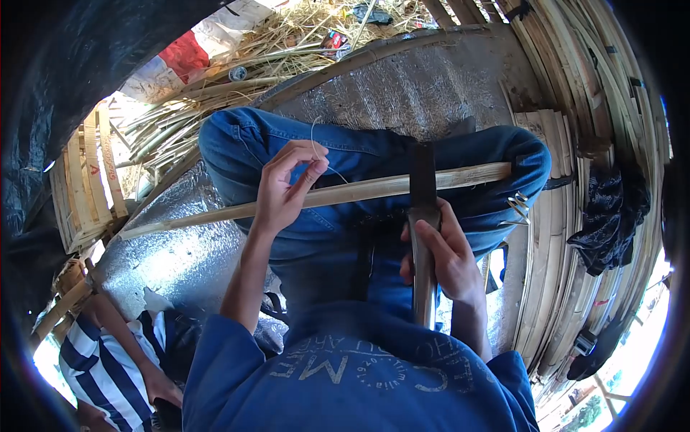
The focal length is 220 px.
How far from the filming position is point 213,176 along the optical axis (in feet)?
1.064

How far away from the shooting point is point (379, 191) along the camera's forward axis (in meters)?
0.297

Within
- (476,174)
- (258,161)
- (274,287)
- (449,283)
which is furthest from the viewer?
(274,287)

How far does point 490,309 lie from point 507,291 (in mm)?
81

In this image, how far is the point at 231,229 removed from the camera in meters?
0.470

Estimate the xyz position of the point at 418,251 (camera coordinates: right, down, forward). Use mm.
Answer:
(92, 46, 252)

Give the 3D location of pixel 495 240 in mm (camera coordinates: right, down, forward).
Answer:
(256, 47, 302)

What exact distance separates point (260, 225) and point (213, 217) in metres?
0.152

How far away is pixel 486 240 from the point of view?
30.2 cm

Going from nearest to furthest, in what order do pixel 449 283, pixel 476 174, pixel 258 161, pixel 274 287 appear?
pixel 449 283
pixel 476 174
pixel 258 161
pixel 274 287

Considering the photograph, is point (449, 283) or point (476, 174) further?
point (476, 174)

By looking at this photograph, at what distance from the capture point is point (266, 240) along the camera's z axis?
28.3 centimetres

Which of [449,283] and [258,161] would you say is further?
[258,161]

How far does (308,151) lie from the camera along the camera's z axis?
25.0cm

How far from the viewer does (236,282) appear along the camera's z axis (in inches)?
11.76

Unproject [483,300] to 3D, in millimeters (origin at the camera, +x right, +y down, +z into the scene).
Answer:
(175, 108, 217)

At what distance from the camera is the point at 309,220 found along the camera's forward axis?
363mm

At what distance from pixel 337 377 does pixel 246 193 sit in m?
0.293

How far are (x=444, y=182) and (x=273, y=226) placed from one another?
0.766ft

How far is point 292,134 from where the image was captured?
1.091ft

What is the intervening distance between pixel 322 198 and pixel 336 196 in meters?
0.020

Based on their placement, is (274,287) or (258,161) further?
(274,287)

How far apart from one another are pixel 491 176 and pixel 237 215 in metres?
0.407
